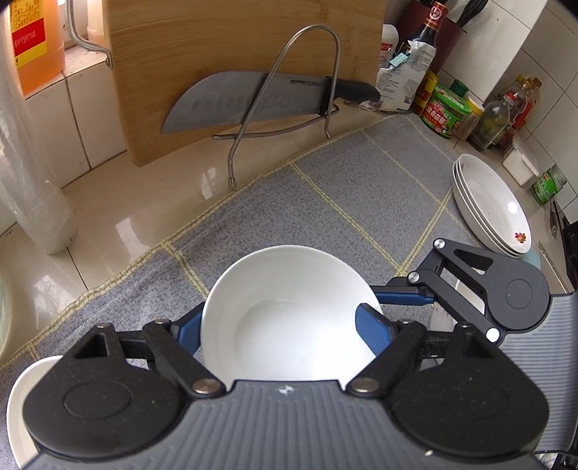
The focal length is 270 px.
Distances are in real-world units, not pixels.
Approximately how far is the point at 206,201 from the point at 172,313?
0.103 metres

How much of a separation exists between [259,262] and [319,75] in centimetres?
20.6

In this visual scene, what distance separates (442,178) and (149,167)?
1.308 ft

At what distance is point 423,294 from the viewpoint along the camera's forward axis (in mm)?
144

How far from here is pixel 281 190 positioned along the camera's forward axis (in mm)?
255

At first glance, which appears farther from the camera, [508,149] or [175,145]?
[508,149]

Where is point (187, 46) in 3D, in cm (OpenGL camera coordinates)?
(-6.5, 13.0, -13.5)

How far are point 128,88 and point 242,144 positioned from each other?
0.159 metres

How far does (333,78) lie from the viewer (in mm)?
229

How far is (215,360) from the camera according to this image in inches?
4.74

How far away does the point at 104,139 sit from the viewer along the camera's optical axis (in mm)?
205

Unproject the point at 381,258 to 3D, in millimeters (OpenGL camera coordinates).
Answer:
(92, -15, -247)

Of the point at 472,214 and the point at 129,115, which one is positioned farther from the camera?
the point at 472,214

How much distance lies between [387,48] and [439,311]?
438 mm

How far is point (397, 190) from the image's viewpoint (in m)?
0.307

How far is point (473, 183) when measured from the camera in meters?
0.351

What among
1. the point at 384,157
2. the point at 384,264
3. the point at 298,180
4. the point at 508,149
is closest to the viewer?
the point at 384,264

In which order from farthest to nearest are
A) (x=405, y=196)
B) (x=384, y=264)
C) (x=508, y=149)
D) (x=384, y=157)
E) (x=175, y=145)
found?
1. (x=508, y=149)
2. (x=384, y=157)
3. (x=405, y=196)
4. (x=384, y=264)
5. (x=175, y=145)

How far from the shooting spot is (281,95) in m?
0.215

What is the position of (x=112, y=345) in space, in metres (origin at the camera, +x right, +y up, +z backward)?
(-0.057, -0.034, -0.070)

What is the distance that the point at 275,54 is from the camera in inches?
7.41

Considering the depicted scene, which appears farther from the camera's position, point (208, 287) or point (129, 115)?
point (208, 287)

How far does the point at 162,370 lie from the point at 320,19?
0.298m
